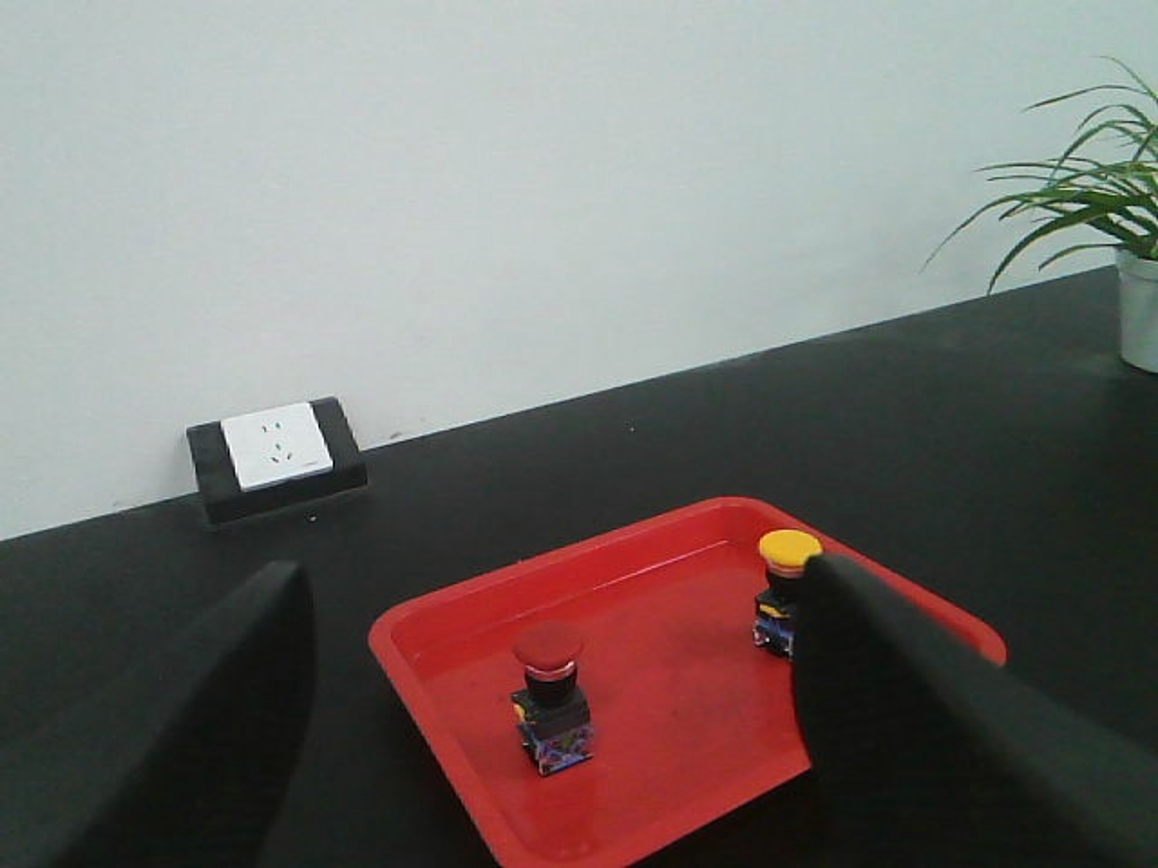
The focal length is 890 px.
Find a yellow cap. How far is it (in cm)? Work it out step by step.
Pixel: (786, 550)
Opposite edges: (759, 549), (820, 549)
Size in the image = 820 - 759 = 61 px
Physical size ≈ 3.8 cm
Distance = focal length · physical size / size in the image = 890 · 3.8 / 61 = 55.4 cm
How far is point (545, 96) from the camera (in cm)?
95.2
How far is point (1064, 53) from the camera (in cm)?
132.2
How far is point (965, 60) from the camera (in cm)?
122.7
